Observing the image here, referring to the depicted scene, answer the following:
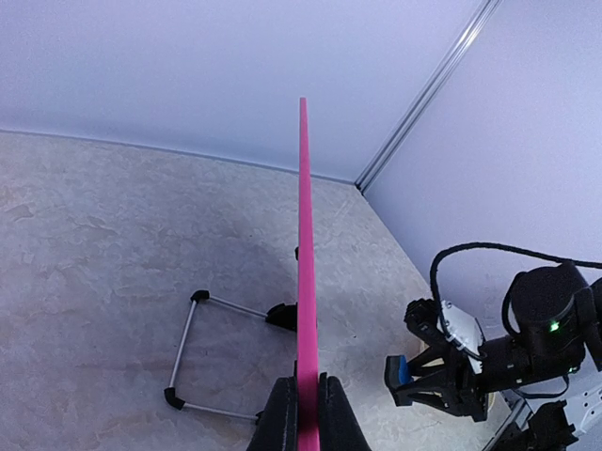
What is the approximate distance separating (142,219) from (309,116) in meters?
0.450

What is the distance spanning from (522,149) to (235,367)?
71.8 cm

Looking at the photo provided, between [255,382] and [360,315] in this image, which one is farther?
[360,315]

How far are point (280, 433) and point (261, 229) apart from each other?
509 mm

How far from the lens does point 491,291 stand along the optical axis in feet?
2.211

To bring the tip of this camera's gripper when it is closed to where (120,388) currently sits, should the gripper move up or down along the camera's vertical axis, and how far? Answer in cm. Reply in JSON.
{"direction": "down", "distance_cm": 10.8}

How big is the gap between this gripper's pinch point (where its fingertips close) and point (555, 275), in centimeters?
25.1

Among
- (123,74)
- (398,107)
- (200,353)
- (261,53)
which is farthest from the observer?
(398,107)

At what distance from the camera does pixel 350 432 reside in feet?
0.209

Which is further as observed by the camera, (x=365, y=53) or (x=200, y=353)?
(x=365, y=53)

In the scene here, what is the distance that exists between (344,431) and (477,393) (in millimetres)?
287

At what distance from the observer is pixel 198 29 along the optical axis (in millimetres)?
479

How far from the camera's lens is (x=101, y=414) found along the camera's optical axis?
0.234 meters

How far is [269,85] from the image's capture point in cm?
62.6

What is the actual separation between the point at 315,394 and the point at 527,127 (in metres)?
0.780

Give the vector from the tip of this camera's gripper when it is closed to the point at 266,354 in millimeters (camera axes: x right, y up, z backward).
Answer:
(-44, -107, -292)

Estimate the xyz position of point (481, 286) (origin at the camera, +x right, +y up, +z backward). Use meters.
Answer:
(0.421, -0.141, -0.695)

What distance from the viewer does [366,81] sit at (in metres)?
0.721

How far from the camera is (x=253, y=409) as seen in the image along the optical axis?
32.3 cm

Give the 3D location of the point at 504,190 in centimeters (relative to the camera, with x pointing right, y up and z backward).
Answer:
(46.3, 8.2, -66.0)

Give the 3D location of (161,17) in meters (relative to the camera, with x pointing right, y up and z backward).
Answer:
(-0.228, 0.339, -0.432)

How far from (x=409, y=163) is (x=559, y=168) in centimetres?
41.3

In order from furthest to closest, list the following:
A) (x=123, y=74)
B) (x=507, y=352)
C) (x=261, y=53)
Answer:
(x=261, y=53) → (x=123, y=74) → (x=507, y=352)

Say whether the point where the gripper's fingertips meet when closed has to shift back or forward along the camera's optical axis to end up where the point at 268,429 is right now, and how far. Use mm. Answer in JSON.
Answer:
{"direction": "back", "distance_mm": 29}

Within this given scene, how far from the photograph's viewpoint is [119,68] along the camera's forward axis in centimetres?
46.1

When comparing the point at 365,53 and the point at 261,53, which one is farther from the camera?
the point at 365,53

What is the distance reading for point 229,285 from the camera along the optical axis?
0.442 meters
